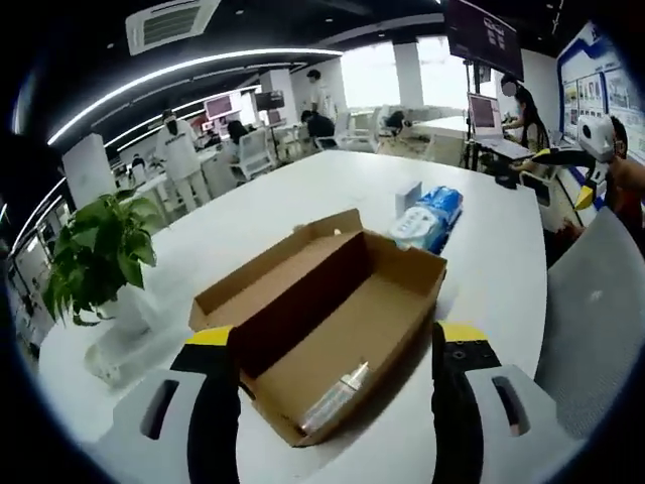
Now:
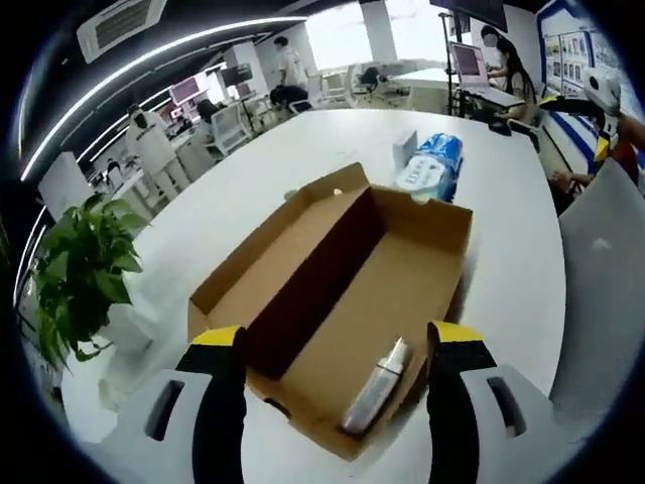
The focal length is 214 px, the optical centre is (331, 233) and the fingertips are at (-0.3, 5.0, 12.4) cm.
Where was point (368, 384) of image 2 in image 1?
[328, 394]
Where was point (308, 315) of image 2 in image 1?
[291, 329]
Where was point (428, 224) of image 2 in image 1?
[407, 268]
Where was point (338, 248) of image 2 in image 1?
[326, 279]
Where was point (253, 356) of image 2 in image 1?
[242, 356]
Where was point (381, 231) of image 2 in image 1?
[370, 271]
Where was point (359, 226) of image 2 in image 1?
[348, 263]
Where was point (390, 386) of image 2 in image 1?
[346, 399]
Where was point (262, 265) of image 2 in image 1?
[262, 283]
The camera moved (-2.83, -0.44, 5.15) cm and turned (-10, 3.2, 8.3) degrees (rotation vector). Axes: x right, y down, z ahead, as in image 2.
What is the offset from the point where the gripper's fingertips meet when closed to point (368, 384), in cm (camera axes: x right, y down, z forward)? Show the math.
Match in image 1: (328, 394)
Lens distortion: too large to triangulate
Estimated depth ≈ 17.5 cm
Right of the camera ≈ 3.8 cm
Down from the camera ≈ 15.4 cm
From the fingertips = (right, down, depth) − fingertips = (3.8, 15.4, 17.5) − (-0.3, 5.0, 12.4) = (4.1, 10.4, 5.1) cm
Is that point where the fingertips would close? no
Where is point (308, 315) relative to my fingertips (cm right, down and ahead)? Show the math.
Match in image 1: (291, 329)
Lens distortion: too large to triangulate
Estimated depth ≈ 24.8 cm
Right of the camera ≈ -2.8 cm
Down from the camera ≈ 10.0 cm
From the fingertips = (right, down, depth) − fingertips = (-2.8, 10.0, 24.8) − (-0.3, 5.0, 12.4) = (-2.5, 5.0, 12.4) cm
Is that point where the fingertips would close? no
